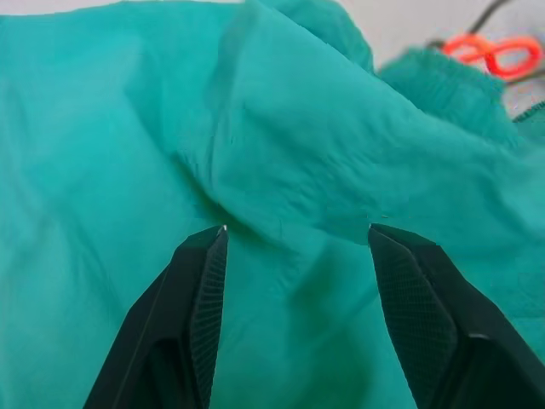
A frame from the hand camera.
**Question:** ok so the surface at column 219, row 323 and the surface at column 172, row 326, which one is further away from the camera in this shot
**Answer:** the surface at column 219, row 323

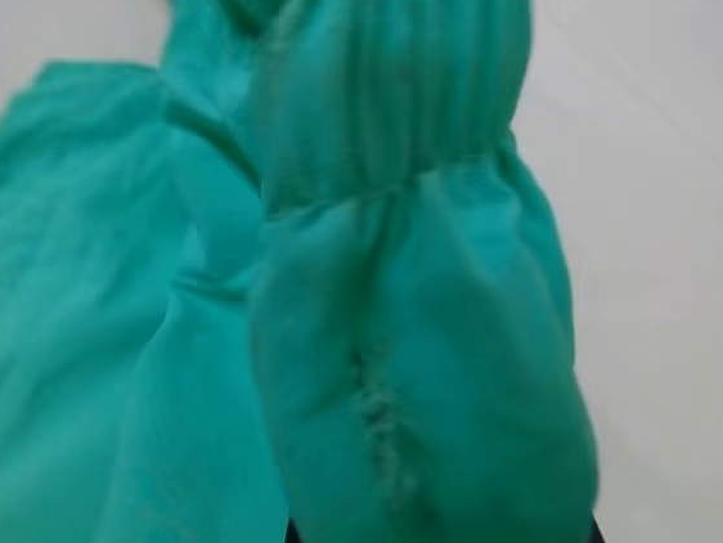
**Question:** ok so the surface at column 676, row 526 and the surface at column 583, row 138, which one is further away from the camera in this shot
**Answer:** the surface at column 583, row 138

